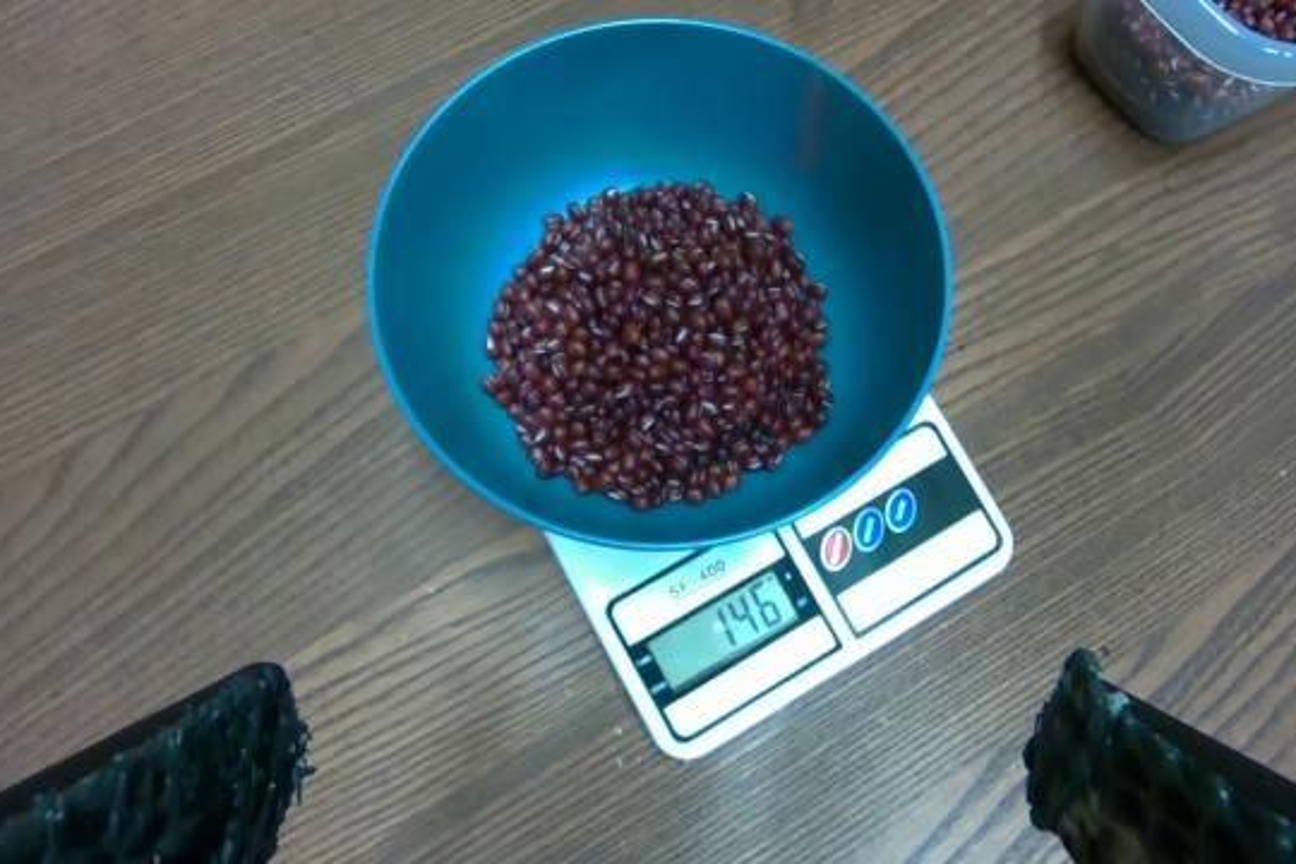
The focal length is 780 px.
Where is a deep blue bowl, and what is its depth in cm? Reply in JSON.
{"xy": [634, 104], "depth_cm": 27.2}
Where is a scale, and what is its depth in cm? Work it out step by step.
Position in the image: (730, 622)
Edge pixels: (607, 654), (971, 465)
Apparent size = sqrt((971 - 607)^2 + (654 - 465)^2) = 410 px
True size ≈ 15.3 cm
Depth = focal length * true size / apparent size = 780 * 15.3 / 410 = 29.1 cm
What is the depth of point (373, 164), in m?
0.347
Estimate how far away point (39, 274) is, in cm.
32.9
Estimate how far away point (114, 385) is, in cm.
31.6
